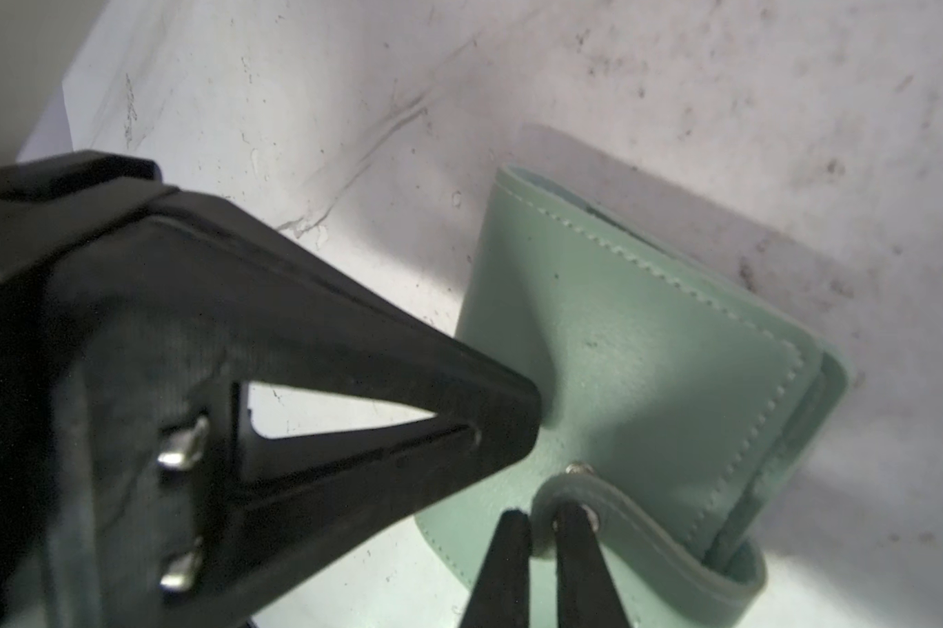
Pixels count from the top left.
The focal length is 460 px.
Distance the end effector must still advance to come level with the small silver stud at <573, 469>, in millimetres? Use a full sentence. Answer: In the pointing direction, the distance still to close between the jaws and the small silver stud at <573, 469> is 12 mm.
